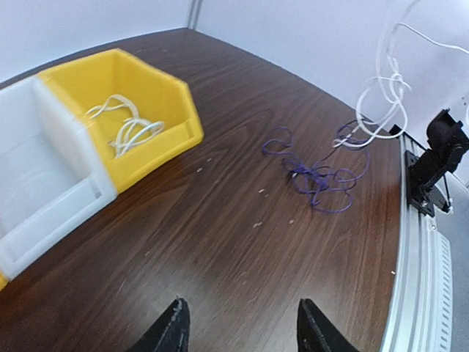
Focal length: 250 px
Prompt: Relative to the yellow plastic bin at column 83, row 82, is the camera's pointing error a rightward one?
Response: yes

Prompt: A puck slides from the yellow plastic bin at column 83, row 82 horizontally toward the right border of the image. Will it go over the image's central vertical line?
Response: yes

